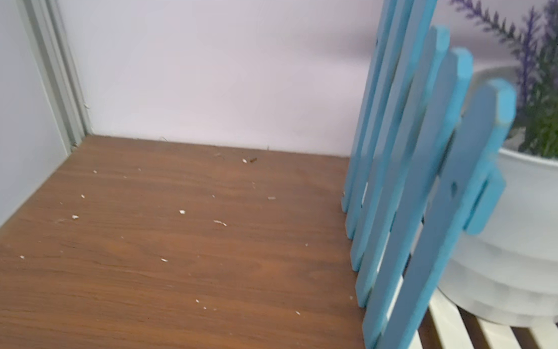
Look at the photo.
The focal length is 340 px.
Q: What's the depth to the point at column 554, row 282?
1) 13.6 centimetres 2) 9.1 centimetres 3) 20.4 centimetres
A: 3) 20.4 centimetres
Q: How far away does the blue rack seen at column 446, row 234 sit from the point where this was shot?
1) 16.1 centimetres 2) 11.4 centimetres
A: 1) 16.1 centimetres
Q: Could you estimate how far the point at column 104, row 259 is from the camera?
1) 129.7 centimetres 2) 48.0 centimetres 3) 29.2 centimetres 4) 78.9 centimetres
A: 3) 29.2 centimetres
